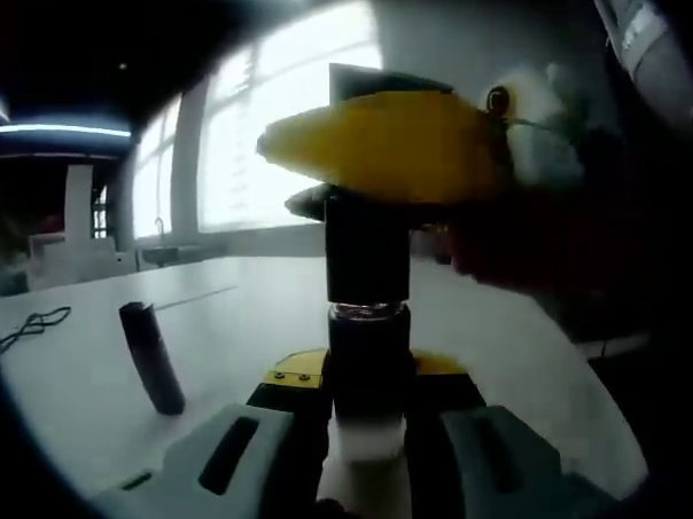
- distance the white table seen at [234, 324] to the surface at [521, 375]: 33.5 cm.
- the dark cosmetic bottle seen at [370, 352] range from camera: 8.7 cm.
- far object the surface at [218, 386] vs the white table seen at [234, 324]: The white table seen at [234, 324].
